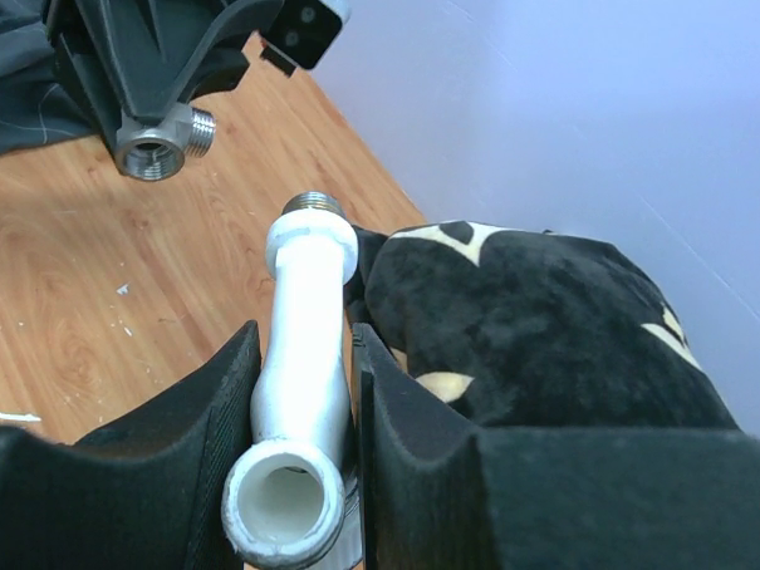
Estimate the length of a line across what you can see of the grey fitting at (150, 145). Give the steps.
True size ≈ 4.2 cm
Endpoints: (114, 154), (215, 131)
Size in the image = √((215 - 114)² + (154 - 131)²) = 104 px
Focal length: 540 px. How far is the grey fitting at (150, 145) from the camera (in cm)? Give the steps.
Distance = focal length · true size / size in the image = 540 · 4.2 / 104 = 21.8 cm
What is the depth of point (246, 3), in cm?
25.3
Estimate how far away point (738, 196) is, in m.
0.56
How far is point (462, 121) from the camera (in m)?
0.74
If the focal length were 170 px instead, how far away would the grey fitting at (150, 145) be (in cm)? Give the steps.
Distance = focal length · true size / size in the image = 170 · 4.2 / 104 = 6.9 cm
